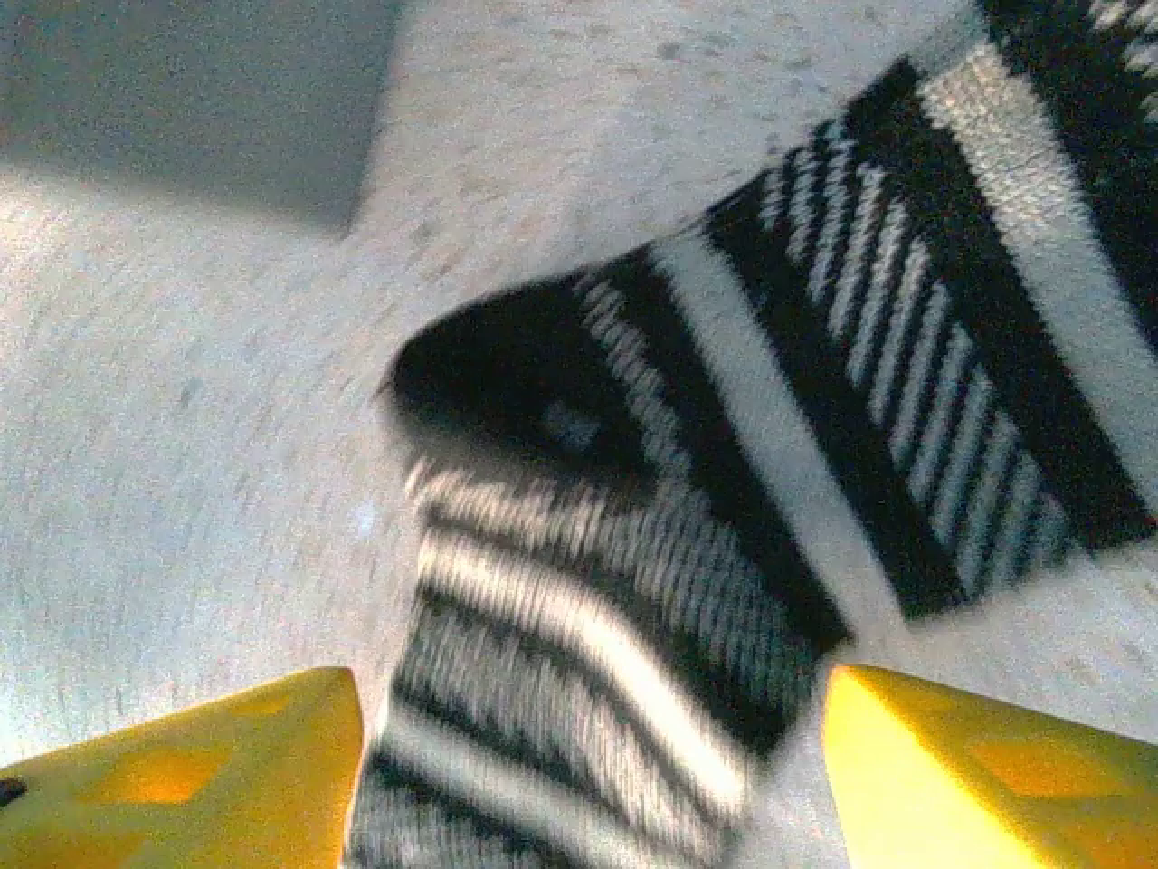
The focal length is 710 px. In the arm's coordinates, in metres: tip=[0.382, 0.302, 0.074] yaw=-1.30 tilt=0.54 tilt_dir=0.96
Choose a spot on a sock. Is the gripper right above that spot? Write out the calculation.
Sock: at (874, 381)
Going straight down, the gripper lands at: (665, 621)
Offset right in the image ≈ 0.035 m
Offset up in the image ≈ 0.042 m
Image right, in the arm's axes = (cos(yaw), sin(yaw)) = (cos(-1.30), sin(-1.30)) = (0.267, -0.964)
Image up, in the arm's axes = (-sin(yaw), cos(yaw)) = (0.964, 0.267)
Move = offset right × image right + offset up × image up = 0.035 × (0.267, -0.964) + 0.042 × (0.964, 0.267) = (0.050, -0.023) m
Goal = tip + move = (0.382, 0.302) + (0.050, -0.023) = (0.432, 0.279) m
Length of the move = √(0.050² + (-0.023)²) = 0.055 m
Lined up (within 0.02 m)? 0.055 ≥ 0.02, so no
